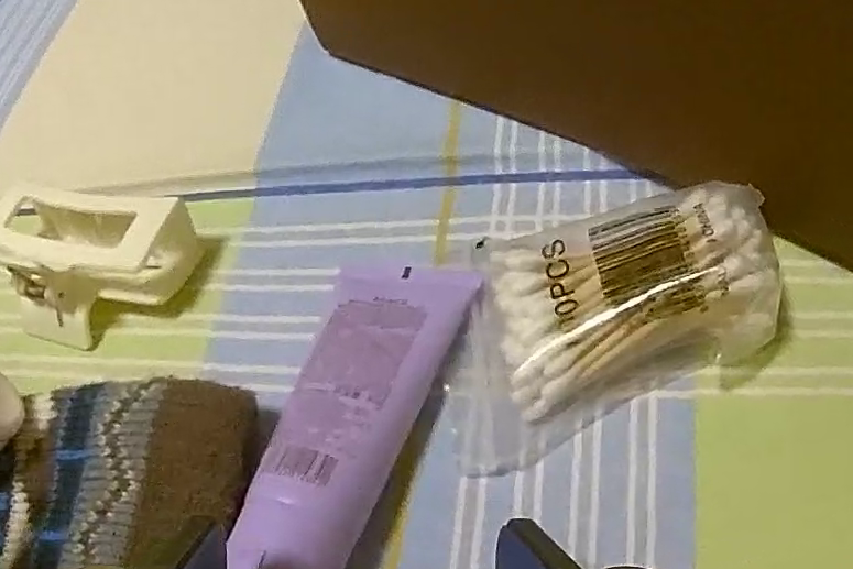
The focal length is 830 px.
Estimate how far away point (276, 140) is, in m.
0.294
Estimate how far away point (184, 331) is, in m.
0.265
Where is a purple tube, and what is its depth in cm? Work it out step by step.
Location: (382, 345)
Edges: (283, 408), (395, 458)
Apparent span = √((395 − 283)² + (458 − 408)²) = 123 px
Real span ≈ 3.2 cm
Depth = focal length × real span ÷ apparent span = 830 × 3.2 ÷ 123 = 21.6 cm
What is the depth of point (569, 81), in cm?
22.8
